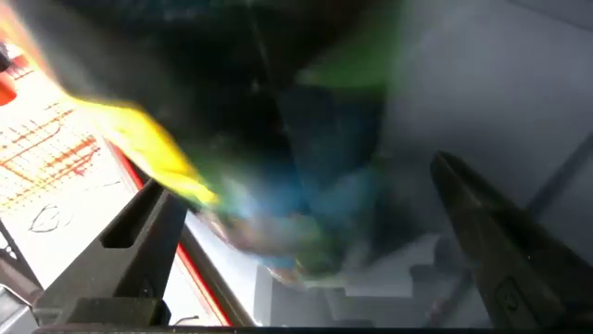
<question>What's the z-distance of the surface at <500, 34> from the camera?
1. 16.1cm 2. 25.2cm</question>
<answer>2.</answer>
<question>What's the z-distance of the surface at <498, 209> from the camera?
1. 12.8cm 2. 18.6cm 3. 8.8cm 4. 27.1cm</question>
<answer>3.</answer>
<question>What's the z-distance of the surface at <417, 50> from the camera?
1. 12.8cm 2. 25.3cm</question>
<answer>2.</answer>
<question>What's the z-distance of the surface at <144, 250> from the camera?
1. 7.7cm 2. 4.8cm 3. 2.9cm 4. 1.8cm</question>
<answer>1.</answer>
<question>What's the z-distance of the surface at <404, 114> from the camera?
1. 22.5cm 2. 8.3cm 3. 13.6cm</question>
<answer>1.</answer>
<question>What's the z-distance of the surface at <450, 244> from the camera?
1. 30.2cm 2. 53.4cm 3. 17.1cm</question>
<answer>3.</answer>
